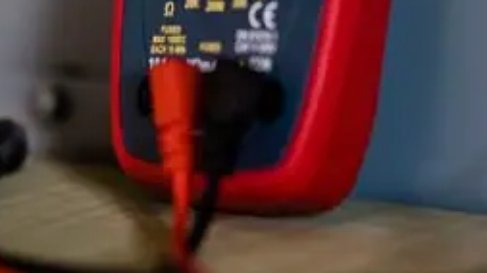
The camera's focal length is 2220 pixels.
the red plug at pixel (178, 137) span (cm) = 4.7
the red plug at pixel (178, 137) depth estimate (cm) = 51.7
